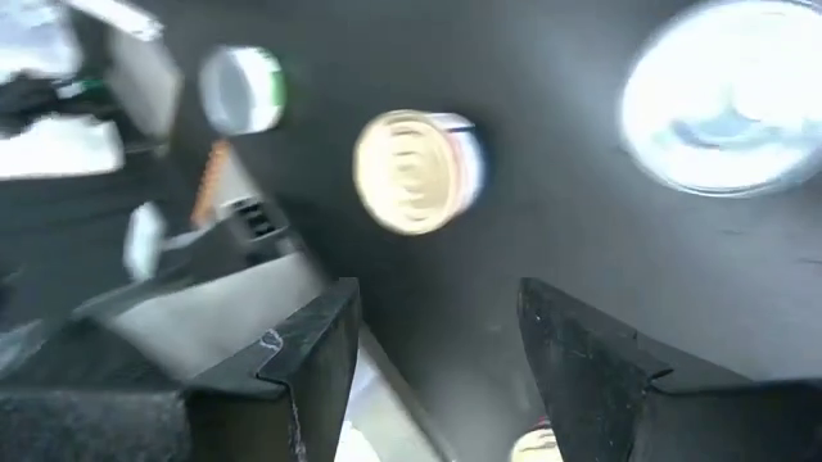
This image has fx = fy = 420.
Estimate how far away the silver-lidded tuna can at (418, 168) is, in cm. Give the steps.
Real size: about 8.5 cm
Edges: (418, 112), (418, 234)
Apparent size = 234 - 112 = 122 px
Depth = focal length * real size / apparent size = 420 * 8.5 / 122 = 29.3 cm
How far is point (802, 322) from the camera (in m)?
0.211
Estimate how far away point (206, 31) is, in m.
0.486
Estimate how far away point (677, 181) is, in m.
0.222
